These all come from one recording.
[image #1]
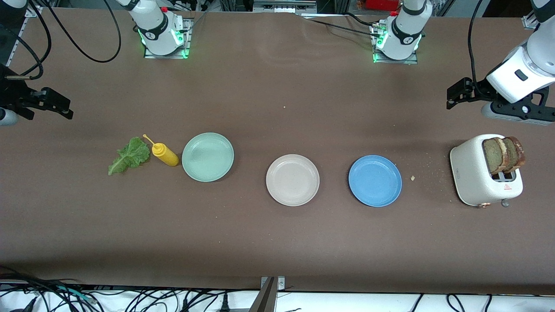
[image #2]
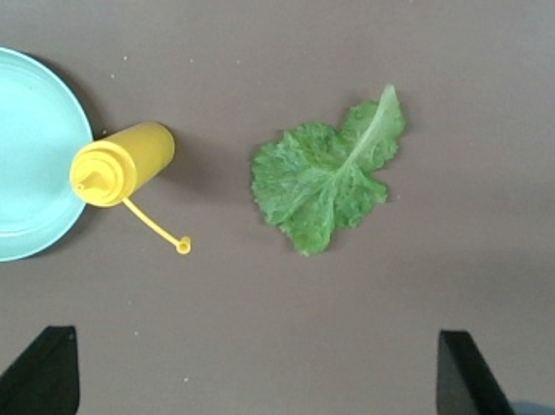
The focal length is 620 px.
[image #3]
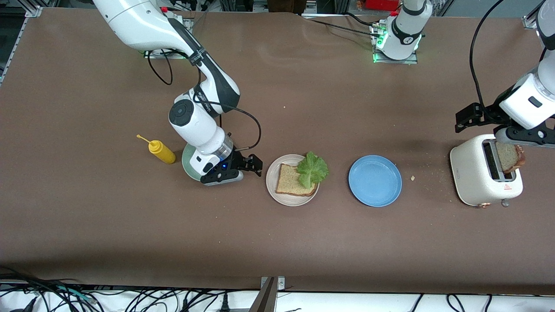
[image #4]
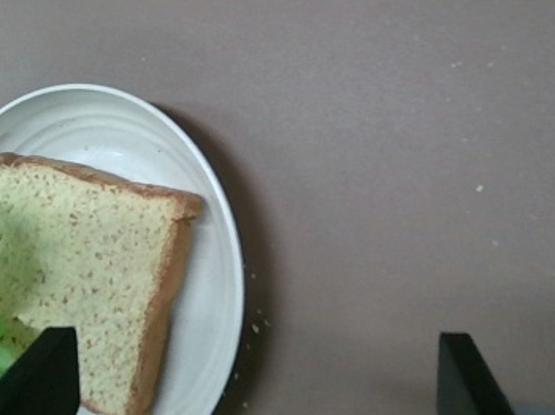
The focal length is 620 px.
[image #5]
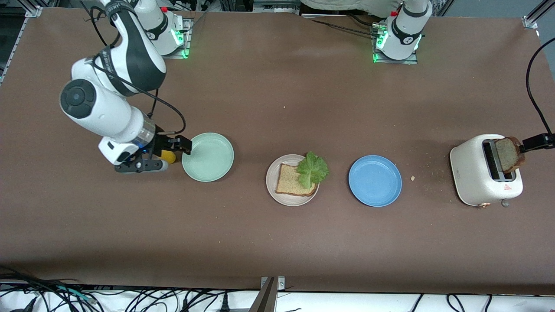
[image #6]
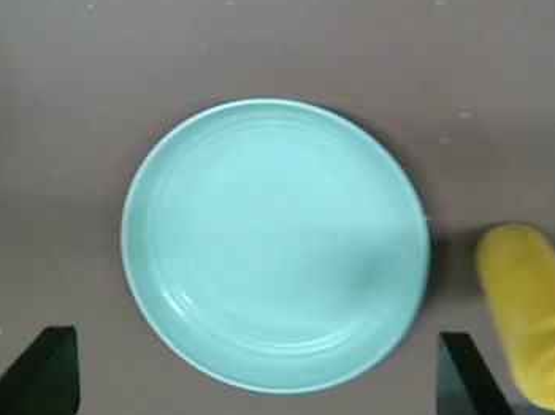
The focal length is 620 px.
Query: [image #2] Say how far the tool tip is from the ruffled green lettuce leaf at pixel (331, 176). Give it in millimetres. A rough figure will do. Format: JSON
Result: {"estimate_mm": 394}
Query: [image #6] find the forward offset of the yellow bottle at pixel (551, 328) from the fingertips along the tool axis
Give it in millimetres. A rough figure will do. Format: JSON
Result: {"estimate_mm": 92}
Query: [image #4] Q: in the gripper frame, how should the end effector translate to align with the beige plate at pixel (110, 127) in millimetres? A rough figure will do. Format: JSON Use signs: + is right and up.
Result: {"right_mm": -88, "up_mm": 39}
